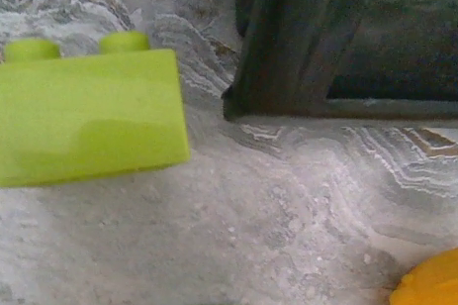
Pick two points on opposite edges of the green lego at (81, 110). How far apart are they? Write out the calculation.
True size ≈ 1.9 cm
Edge pixels: (74, 57), (92, 178)
Size in the image = sqrt((92 - 74)^2 + (178 - 57)^2) = 122 px
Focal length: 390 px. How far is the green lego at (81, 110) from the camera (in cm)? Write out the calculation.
Depth = focal length * true size / size in the image = 390 * 1.9 / 122 = 6.1 cm
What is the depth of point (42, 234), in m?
0.092
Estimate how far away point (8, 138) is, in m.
0.061
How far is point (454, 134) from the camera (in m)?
0.113
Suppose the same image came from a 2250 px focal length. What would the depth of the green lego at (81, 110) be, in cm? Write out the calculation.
Depth = focal length * true size / size in the image = 2250 * 1.9 / 122 = 35.0 cm
